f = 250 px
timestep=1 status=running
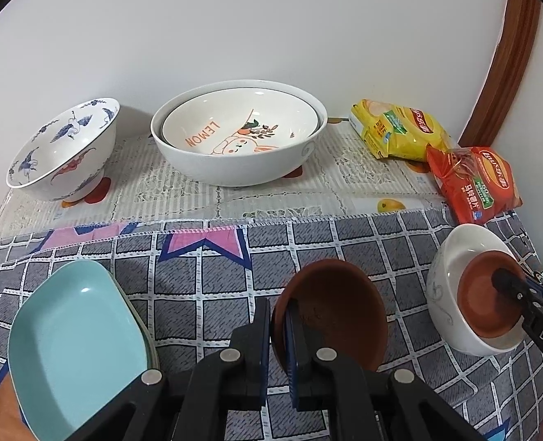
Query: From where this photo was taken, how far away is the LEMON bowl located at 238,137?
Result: 316 mm
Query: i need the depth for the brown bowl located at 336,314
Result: 123 mm
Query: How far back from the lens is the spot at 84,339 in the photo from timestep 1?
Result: 146 mm
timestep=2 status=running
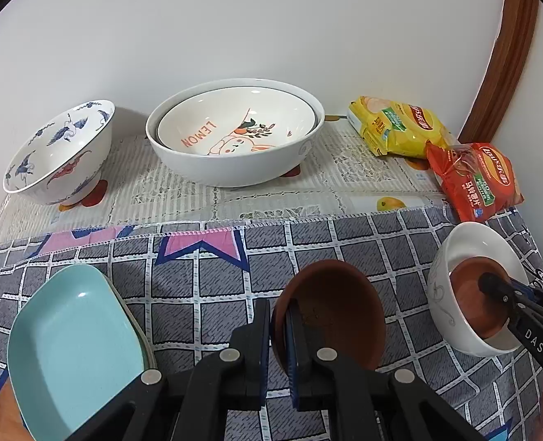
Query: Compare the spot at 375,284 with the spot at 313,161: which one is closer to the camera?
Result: The spot at 375,284
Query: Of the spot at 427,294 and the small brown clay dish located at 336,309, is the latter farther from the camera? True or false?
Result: False
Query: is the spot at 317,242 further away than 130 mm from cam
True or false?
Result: True
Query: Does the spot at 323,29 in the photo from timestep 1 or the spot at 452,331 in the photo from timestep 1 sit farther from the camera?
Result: The spot at 323,29 in the photo from timestep 1
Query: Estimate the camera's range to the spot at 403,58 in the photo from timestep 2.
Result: 326 mm
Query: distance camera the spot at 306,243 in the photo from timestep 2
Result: 225 mm
